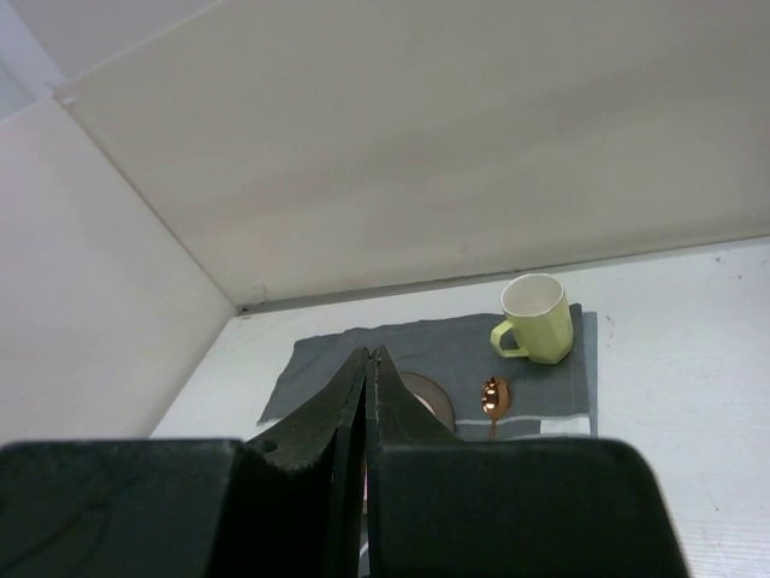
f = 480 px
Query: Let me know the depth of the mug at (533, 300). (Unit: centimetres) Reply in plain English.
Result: The z-distance from the camera to the mug at (533, 300) is 63.4 centimetres.
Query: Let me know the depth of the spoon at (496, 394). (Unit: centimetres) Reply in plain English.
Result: The z-distance from the camera to the spoon at (496, 394) is 63.7 centimetres.
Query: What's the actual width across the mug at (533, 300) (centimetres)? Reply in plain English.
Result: The mug at (533, 300) is roughly 9.2 centimetres across.
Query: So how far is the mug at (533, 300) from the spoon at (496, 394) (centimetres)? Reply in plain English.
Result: The segment joining the mug at (533, 300) and the spoon at (496, 394) has a length of 13.5 centimetres.
